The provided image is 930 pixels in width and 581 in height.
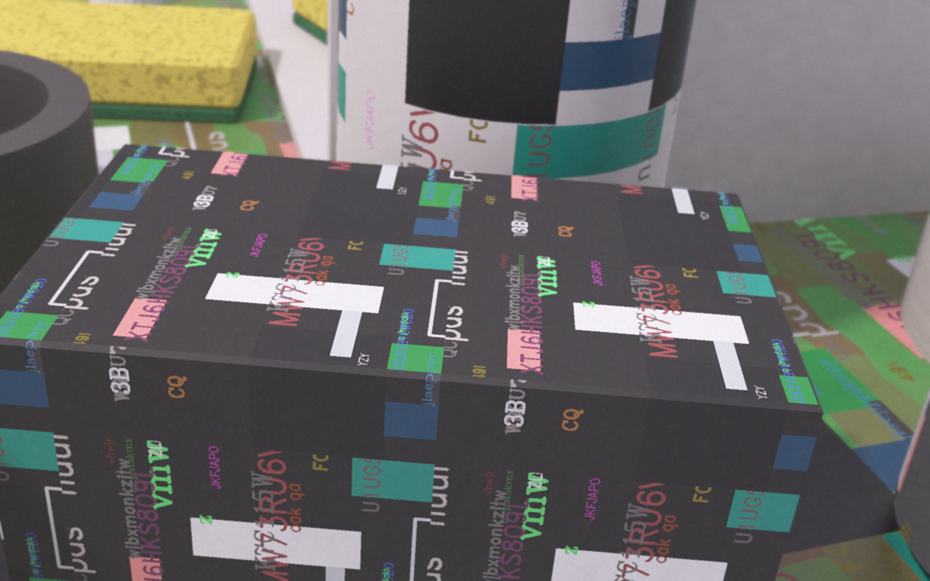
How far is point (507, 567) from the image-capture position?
0.584ft

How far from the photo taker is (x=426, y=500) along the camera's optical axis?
0.563 feet

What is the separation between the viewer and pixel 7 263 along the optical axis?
298mm

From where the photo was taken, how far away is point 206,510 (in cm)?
17.5

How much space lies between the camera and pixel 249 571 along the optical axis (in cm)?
18.1

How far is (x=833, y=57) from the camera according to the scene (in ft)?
1.193

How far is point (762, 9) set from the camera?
348mm

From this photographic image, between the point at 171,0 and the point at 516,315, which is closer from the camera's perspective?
the point at 516,315

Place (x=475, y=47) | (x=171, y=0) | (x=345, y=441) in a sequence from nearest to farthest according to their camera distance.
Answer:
(x=345, y=441) → (x=475, y=47) → (x=171, y=0)

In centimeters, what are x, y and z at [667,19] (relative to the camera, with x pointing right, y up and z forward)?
(4.6, 6.1, 24.6)

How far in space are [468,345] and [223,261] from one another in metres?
0.047

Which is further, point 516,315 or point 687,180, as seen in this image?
point 687,180

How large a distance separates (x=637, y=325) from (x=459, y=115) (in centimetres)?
8.7

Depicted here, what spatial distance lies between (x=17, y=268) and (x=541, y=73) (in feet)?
0.521

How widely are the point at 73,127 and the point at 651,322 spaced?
0.647ft

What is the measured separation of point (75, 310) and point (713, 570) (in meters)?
0.109

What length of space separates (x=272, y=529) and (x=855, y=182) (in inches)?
11.30

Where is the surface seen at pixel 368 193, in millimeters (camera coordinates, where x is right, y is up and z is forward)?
(-19, 19, 211)

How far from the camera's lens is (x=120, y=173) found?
8.30 inches

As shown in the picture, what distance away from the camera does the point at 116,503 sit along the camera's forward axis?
6.89 inches

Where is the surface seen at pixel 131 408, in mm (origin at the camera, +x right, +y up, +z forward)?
(-50, -18, 165)

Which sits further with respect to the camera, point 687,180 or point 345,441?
point 687,180

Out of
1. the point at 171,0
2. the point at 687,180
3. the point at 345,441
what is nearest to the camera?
the point at 345,441
